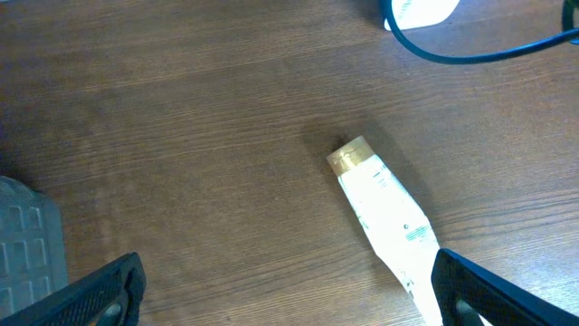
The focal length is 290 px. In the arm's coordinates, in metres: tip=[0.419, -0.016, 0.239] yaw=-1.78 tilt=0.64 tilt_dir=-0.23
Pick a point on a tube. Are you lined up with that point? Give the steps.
Tube: pixel (393, 218)
Where the gripper would land if lowered straight down: (286, 233)
Error right in the picture ≈ 0.111 m
Error up in the picture ≈ 0.017 m
Picture right, in the arm's axes = (cos(yaw), sin(yaw)) = (cos(-1.78), sin(-1.78)) = (-0.208, -0.978)
Picture up, in the arm's axes = (-sin(yaw), cos(yaw)) = (0.978, -0.208)
Move = error right × picture right + error up × picture up = 0.111 × (-0.208, -0.978) + 0.017 × (0.978, -0.208) = (-0.006, -0.112) m
New position = tip + move = (0.419, -0.016) + (-0.006, -0.112) = (0.413, -0.128) m
Distance to move = √((-0.006)² + (-0.112)²) = 0.112 m
Lined up (within 0.02 m)? 0.112 ≥ 0.02, so no
